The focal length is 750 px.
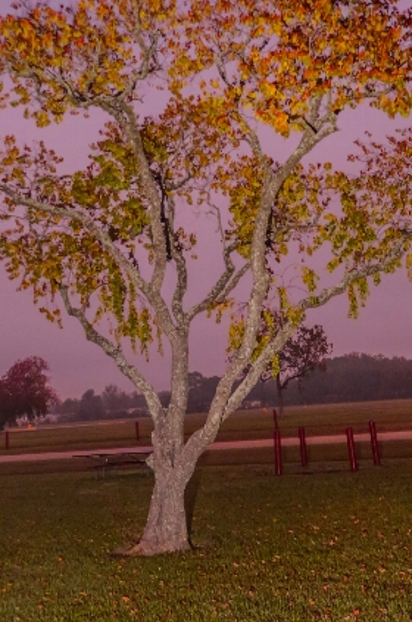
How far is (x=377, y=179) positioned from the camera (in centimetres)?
1705

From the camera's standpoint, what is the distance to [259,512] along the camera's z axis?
17.0 meters

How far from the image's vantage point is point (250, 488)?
21.1 metres

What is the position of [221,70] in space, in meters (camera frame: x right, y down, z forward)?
(0.30, -4.58, 14.05)

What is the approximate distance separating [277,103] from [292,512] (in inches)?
344

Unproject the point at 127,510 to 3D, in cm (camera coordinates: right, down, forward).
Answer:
(-191, 477, 1862)

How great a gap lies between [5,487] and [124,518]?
999 centimetres

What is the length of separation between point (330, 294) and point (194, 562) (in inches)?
222

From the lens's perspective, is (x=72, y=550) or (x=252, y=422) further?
(x=252, y=422)

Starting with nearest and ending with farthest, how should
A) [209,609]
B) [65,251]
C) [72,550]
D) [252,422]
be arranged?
[209,609]
[72,550]
[65,251]
[252,422]

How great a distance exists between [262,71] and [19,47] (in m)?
4.54

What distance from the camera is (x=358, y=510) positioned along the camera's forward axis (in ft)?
53.0

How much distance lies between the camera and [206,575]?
1150cm

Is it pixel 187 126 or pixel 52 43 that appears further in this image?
pixel 187 126

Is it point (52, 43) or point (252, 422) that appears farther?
point (252, 422)

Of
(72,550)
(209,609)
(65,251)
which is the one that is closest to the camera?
(209,609)

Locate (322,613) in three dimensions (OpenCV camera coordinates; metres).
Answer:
(1.32, 3.41, 8.96)

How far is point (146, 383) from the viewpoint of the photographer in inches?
572

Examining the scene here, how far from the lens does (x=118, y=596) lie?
10.6 metres

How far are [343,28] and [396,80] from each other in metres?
1.32

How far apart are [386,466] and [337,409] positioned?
55.7 metres

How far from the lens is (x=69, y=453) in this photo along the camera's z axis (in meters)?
39.2

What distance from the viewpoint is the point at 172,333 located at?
14211 millimetres
